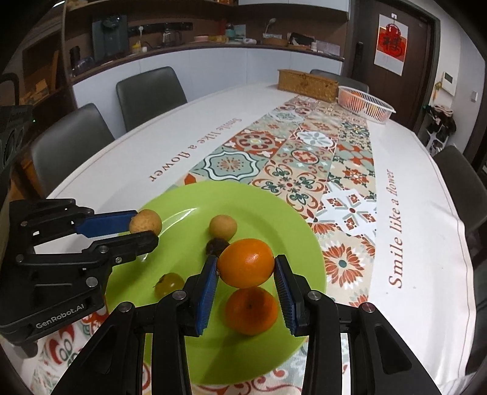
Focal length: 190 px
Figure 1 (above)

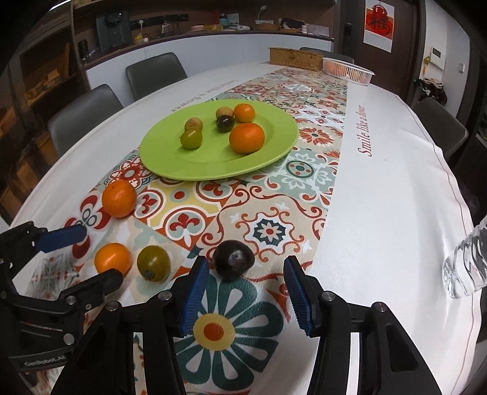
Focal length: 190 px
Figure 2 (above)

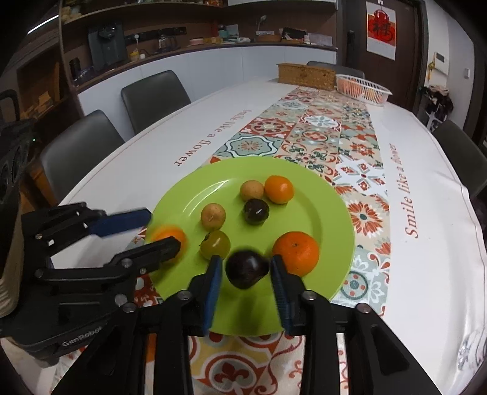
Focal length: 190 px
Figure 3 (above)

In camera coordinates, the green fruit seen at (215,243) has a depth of 0.161 m.
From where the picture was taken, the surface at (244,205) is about 0.200 m away.
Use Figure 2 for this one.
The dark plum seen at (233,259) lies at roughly 0.121 m from the camera.
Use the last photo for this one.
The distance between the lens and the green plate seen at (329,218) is 0.184 m.
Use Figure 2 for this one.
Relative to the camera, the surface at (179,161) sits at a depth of 0.205 m.
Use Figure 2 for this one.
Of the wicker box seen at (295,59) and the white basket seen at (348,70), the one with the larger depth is the wicker box.
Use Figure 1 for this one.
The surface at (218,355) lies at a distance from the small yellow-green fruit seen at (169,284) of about 0.072 m.
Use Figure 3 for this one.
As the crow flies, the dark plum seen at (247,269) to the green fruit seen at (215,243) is 0.064 m.
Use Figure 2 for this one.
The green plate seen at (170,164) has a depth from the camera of 0.195 m.
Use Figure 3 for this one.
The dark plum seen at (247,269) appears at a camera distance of 0.104 m.
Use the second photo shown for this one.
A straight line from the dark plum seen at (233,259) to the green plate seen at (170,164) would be 0.135 m long.
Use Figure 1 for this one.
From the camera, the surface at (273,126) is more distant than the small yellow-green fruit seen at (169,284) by 0.270 m.
